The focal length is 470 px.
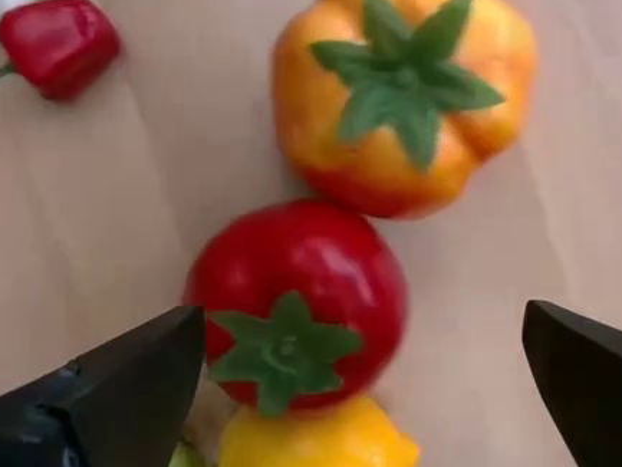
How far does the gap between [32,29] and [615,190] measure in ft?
0.75

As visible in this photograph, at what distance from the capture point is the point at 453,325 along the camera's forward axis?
0.19m

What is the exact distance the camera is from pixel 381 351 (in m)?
0.14

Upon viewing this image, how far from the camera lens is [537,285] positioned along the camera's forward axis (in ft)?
0.63

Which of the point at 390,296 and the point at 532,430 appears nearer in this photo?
the point at 390,296

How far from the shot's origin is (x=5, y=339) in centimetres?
19.0

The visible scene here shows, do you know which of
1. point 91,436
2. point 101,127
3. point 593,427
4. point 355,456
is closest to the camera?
point 91,436

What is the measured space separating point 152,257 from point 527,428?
0.17m

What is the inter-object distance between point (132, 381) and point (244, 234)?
0.07 m

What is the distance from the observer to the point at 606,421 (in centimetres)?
8.0

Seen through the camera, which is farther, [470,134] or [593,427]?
[470,134]

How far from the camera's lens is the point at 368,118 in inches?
4.94

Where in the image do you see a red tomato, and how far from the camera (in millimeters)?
(292,308), 129 millimeters

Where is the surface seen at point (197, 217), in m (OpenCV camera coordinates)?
(-0.045, -0.006, 0.188)

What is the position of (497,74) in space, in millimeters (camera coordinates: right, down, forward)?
(51, -43, 126)

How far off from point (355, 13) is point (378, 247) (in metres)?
0.07

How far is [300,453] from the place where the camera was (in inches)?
5.94

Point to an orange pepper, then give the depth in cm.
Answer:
[401,91], 12.6 cm

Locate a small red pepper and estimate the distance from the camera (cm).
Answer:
(56, 45), 16.1 cm

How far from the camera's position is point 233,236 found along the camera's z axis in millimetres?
141
